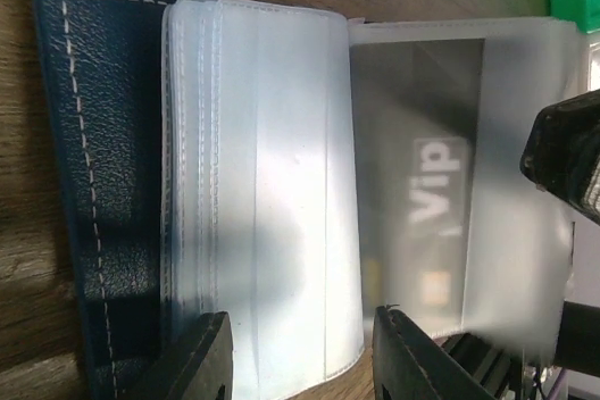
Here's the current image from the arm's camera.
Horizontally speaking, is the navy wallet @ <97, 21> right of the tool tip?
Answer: nope
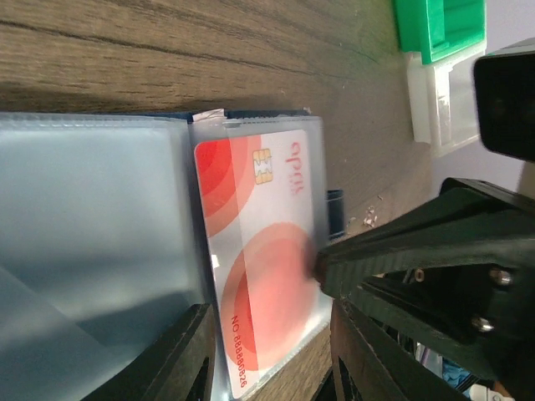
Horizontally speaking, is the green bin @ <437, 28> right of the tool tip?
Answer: yep
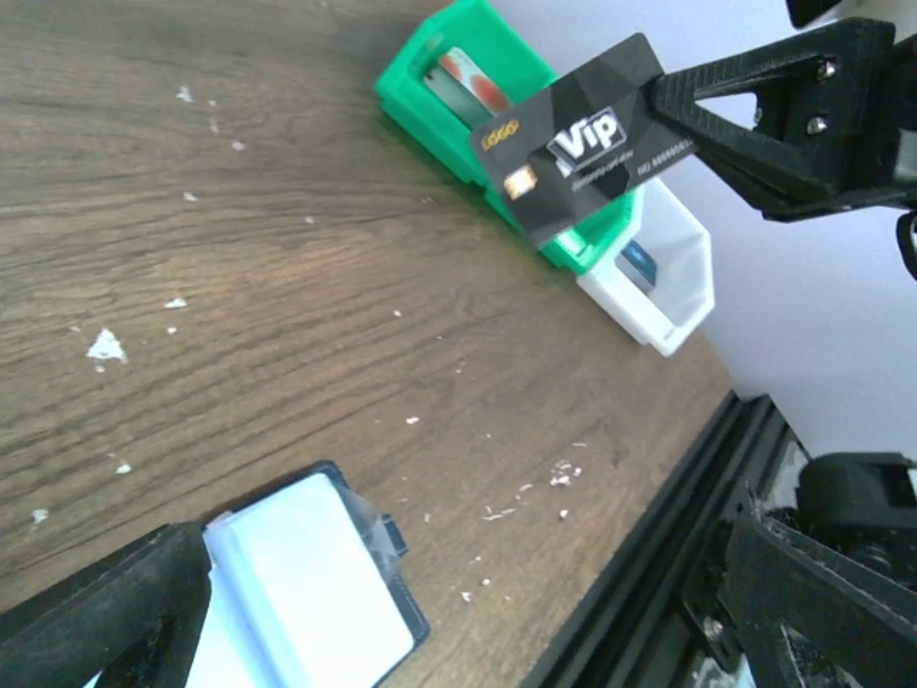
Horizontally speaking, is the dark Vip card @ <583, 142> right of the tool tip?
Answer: yep
